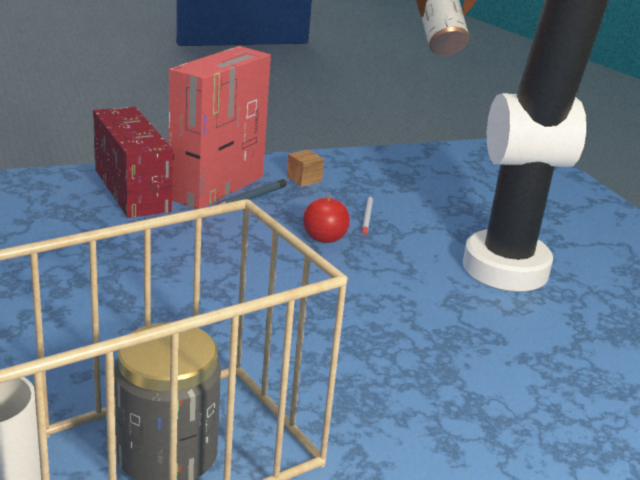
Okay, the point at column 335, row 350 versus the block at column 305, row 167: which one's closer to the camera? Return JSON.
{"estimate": "point at column 335, row 350"}
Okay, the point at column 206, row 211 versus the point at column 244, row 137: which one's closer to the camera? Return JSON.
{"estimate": "point at column 206, row 211"}
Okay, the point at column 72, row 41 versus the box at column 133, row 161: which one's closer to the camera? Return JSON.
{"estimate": "box at column 133, row 161"}
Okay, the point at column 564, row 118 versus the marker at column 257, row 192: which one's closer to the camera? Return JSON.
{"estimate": "point at column 564, row 118"}
